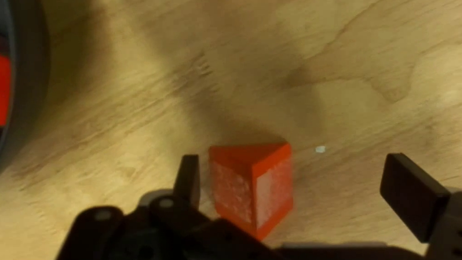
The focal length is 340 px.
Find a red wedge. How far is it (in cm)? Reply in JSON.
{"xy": [252, 186], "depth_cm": 16.6}
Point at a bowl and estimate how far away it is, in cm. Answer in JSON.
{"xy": [29, 72], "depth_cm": 14.3}
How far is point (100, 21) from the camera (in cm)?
18.4
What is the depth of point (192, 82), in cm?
19.0
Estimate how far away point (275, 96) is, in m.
0.19
